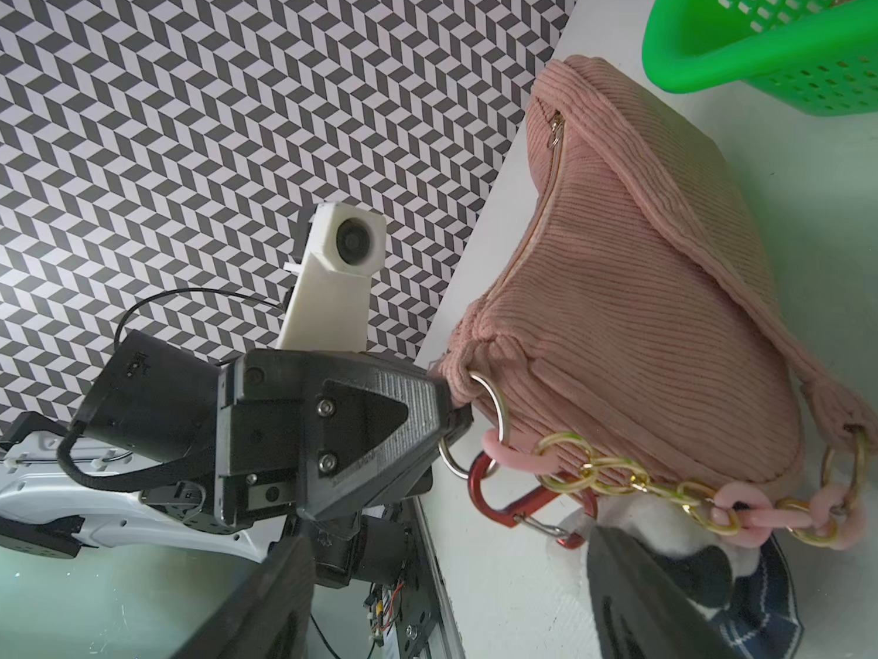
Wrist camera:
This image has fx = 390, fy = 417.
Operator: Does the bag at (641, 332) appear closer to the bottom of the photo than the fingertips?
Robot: no
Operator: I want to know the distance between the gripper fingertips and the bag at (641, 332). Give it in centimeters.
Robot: around 11.3 cm
